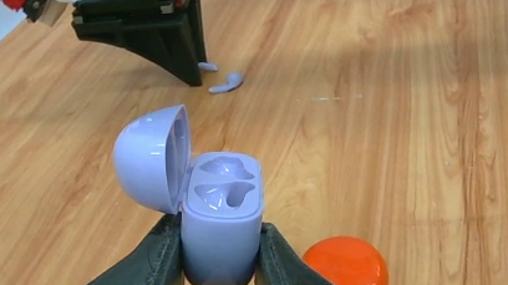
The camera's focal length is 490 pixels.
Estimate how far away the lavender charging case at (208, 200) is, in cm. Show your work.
Actual span ≈ 4.7 cm
Edge pixels: (146, 114), (254, 264)
Span in pixels = sqrt((254 - 146)^2 + (264 - 114)^2) = 185 px
Depth = focal length * actual span / span in pixels = 490 * 4.7 / 185 = 12.4 cm
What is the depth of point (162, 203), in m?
0.118
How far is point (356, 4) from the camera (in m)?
0.509
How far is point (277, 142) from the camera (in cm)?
38.5
